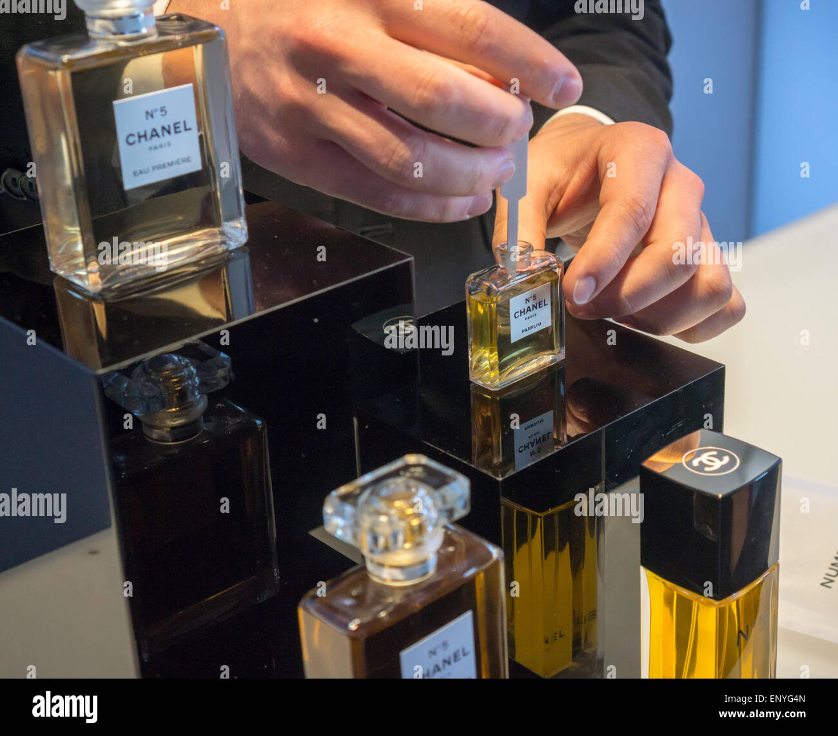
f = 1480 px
Quick check: width of the black bottle cap located at (711, 513)? Roughly is fine. Answer: 5 cm
